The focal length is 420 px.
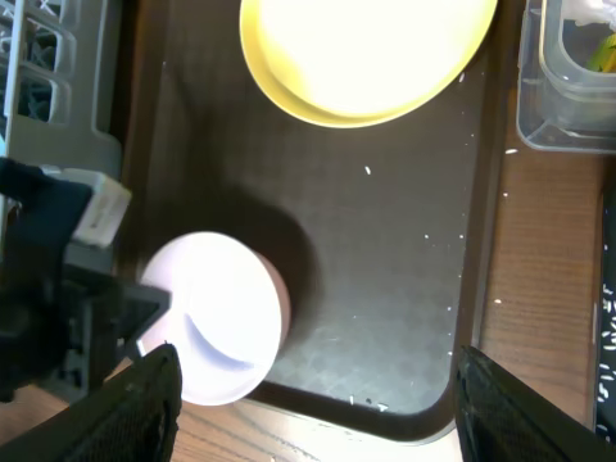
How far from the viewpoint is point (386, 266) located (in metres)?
0.30

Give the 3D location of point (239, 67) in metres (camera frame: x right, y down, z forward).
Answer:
(-0.057, -0.135, 0.344)

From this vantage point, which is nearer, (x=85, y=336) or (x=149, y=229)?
(x=85, y=336)

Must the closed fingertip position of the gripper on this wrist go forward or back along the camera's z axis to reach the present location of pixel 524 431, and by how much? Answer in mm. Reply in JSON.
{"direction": "back", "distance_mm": 25}

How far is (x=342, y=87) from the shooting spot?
308 mm

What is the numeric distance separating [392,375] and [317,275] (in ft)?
0.29

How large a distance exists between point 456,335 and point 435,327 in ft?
0.05

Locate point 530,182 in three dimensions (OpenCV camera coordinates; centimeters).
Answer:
(14.4, -3.1, 26.6)

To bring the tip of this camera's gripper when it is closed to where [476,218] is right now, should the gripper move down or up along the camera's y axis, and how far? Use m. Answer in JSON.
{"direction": "up", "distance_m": 0.043}

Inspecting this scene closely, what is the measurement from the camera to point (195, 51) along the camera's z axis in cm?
36.0

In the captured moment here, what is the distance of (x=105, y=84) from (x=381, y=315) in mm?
308

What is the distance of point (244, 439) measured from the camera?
1.092ft

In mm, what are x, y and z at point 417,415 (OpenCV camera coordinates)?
(75, 126, 284)

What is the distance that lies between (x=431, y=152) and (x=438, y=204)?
3.7cm

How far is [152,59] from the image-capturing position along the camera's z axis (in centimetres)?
37.6

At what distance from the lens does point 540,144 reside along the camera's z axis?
0.26 m

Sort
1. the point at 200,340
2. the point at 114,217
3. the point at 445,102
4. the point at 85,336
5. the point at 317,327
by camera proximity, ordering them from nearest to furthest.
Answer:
the point at 85,336 < the point at 114,217 < the point at 445,102 < the point at 317,327 < the point at 200,340

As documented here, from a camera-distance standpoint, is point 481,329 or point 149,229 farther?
point 149,229

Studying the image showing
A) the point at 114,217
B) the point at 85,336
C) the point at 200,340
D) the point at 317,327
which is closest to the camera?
the point at 85,336

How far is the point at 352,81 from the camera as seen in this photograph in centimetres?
30.6

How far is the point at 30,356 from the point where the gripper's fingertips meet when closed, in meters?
0.20

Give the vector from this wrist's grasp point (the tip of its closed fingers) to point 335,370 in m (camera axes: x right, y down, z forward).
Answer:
(0.020, 0.068, 0.211)

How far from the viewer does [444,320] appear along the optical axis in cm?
28.1

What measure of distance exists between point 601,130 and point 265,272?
0.23m

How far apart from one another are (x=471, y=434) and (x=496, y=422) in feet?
0.03

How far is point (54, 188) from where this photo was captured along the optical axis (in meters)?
0.24

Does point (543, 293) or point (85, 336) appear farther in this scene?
point (543, 293)
